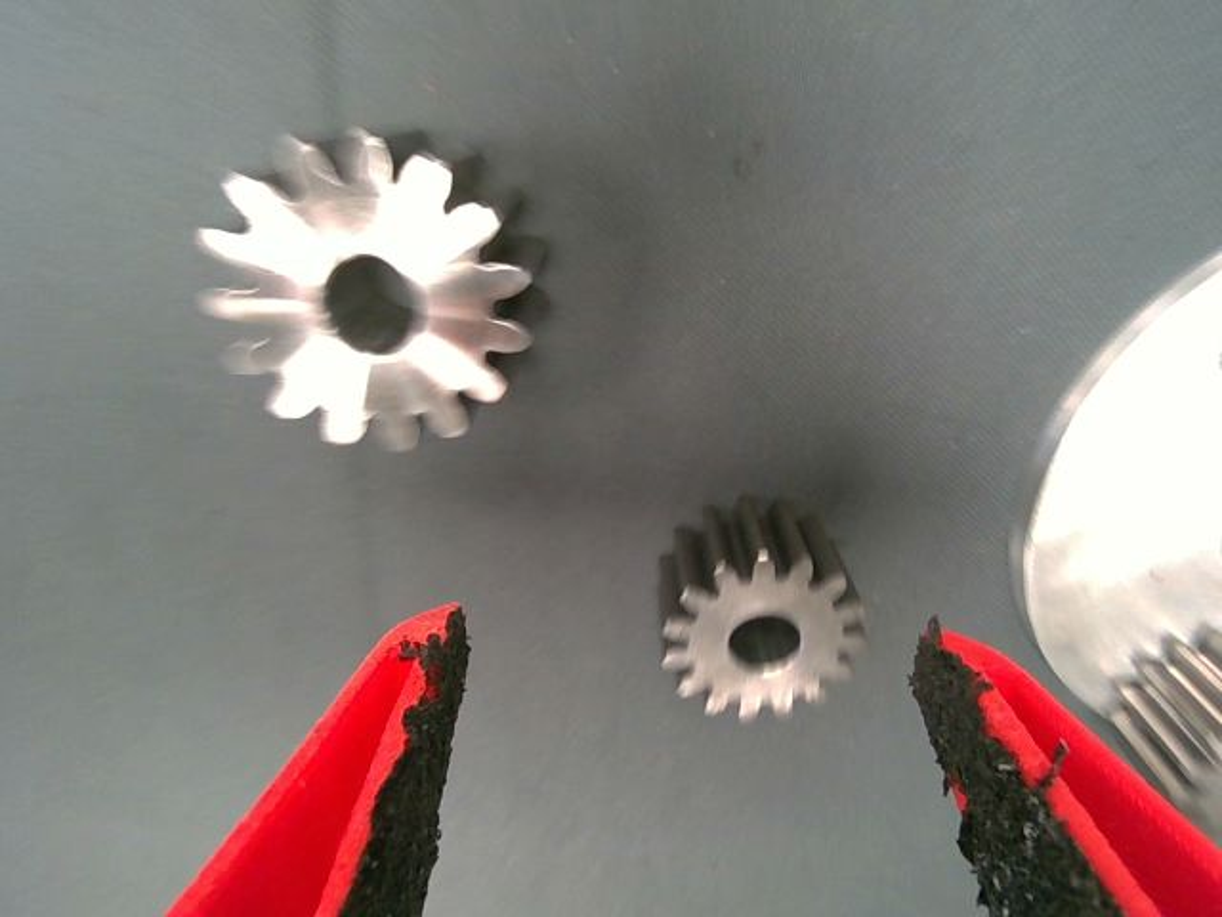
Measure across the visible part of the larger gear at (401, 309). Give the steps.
Actual size ≈ 4.2 cm
Opposite edges: (244, 231), (490, 354)
Apparent size = sqrt((490 - 244)^2 + (354 - 231)^2) = 275 px
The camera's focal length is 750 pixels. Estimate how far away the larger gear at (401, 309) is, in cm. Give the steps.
Distance from the camera = focal length * actual size / apparent size = 750 * 4.2 / 275 = 11.5 cm
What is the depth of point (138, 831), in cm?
22.1
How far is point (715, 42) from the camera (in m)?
0.128
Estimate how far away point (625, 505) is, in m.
0.170
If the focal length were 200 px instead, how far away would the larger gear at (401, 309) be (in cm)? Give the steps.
Distance from the camera = focal length * actual size / apparent size = 200 * 4.2 / 275 = 3.1 cm
